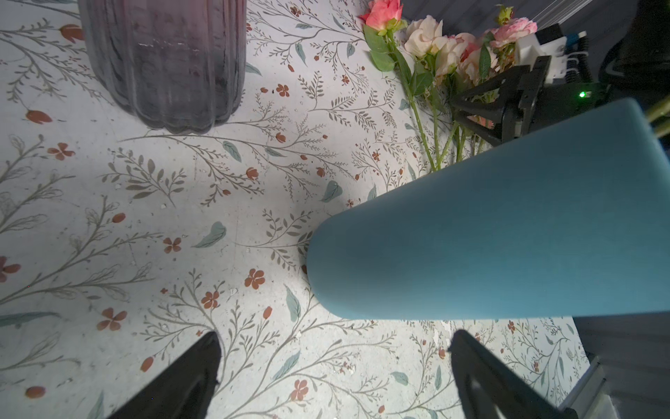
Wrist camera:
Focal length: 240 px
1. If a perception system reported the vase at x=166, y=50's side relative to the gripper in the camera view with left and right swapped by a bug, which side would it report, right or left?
right
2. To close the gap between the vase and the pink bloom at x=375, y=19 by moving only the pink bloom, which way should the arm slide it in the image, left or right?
left
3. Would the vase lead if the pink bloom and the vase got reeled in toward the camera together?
yes
